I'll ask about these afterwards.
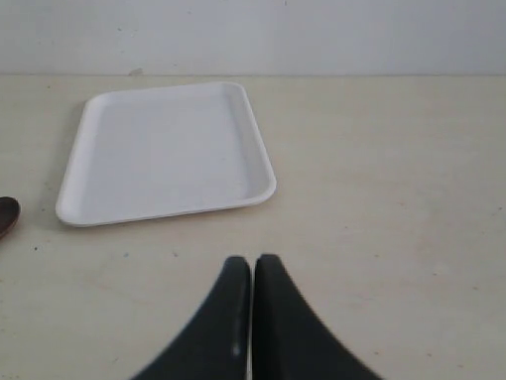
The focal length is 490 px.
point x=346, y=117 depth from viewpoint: 22 inches
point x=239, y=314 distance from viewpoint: 4 inches
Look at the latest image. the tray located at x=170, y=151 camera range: 20 inches
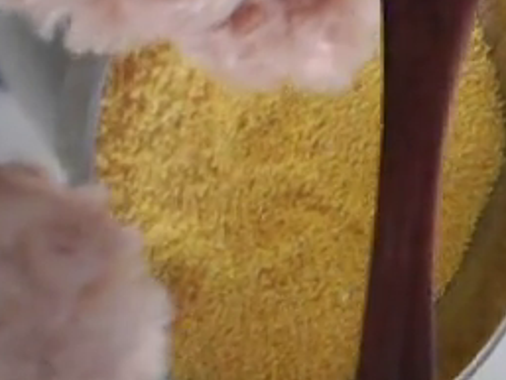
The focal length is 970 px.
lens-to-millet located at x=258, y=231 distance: 10 inches
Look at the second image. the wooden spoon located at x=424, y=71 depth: 4 inches
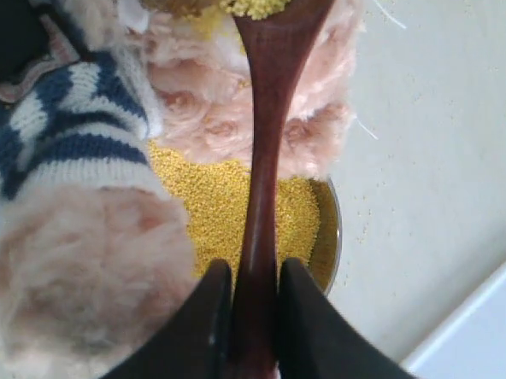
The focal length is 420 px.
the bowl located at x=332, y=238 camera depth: 10 inches
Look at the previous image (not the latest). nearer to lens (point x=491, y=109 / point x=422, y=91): Point x=422, y=91
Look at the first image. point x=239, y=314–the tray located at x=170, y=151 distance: 17 inches
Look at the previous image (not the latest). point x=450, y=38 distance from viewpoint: 4 inches
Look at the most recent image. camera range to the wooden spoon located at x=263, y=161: 4 inches
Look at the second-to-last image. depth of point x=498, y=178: 11 inches
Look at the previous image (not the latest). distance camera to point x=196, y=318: 9 inches
